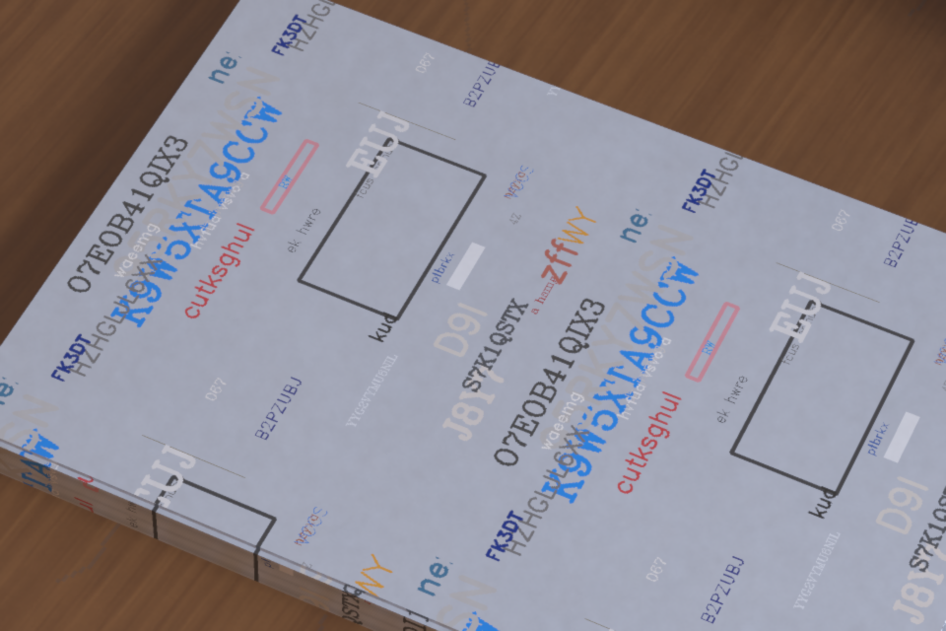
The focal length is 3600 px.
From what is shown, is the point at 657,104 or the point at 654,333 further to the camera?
the point at 657,104

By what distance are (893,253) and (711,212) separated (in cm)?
3.5

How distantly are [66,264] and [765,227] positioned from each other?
13.1 centimetres

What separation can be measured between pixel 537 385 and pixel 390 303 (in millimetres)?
33

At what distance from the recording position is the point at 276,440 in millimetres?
647

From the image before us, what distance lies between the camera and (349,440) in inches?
25.49

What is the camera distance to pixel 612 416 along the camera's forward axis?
0.652 m

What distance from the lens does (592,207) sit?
0.681 metres

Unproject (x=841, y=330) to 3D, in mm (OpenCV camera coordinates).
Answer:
(68, 3, 665)

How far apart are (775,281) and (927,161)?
0.051 m

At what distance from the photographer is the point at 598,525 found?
0.638m

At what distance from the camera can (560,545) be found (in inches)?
25.01

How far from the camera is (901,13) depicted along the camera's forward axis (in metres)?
0.726

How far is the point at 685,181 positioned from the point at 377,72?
64 mm

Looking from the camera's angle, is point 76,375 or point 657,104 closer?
point 76,375

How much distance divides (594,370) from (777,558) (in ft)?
0.168

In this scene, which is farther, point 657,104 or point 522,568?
point 657,104

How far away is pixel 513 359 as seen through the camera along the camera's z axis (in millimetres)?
659

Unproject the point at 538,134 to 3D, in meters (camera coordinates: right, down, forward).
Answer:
(0.013, -0.035, 0.692)

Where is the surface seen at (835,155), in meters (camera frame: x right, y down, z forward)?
(0.071, -0.031, 0.703)

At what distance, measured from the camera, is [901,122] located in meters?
0.709
